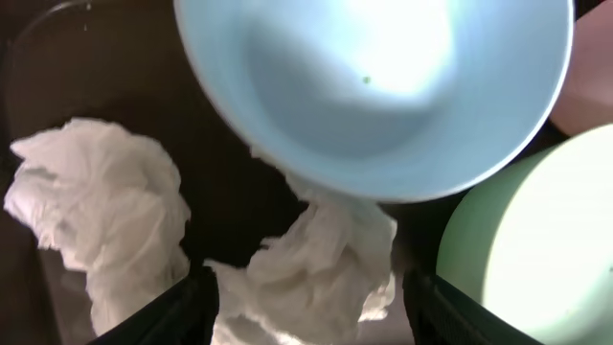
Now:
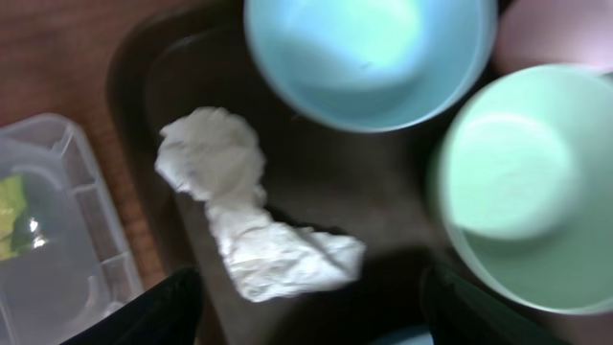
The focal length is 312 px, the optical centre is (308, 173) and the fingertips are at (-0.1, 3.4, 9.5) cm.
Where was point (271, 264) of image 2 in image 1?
out of view
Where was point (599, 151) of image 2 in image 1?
out of view
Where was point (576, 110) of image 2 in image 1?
out of view
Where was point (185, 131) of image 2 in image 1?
[52, 156]
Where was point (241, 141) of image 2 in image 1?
[151, 180]
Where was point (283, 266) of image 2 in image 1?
out of view
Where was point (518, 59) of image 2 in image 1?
[592, 103]
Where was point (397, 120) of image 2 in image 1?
[404, 179]
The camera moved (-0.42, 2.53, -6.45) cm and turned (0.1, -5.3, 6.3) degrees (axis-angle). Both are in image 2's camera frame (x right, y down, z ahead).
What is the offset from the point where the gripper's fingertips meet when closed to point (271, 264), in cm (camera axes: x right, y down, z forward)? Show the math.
In image 1: out of view, so can't triangulate
Depth by eye ~ 17.0 cm
Right of the camera = (x - centre x) * depth / focal length = (271 - 308) * 17.0 / 312 = -2.0 cm
Down from the camera = (y - centre y) * depth / focal length = (264 - 173) * 17.0 / 312 = 5.0 cm
From the fingertips = (right, down, depth) - fingertips = (-2.0, 5.0, 17.0) - (-0.1, 3.4, 9.5) = (-1.9, 1.6, 7.5) cm
Between the fingers? no
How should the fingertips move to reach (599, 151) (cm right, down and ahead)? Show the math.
In image 1: out of view, so can't triangulate
Depth by eye ~ 17.5 cm
Right of the camera ~ 16.5 cm
Down from the camera ~ -1.2 cm
From the fingertips = (right, down, depth) - fingertips = (16.5, -1.2, 17.5) - (-0.1, 3.4, 9.5) = (16.6, -4.6, 8.0) cm
Between the fingers? no
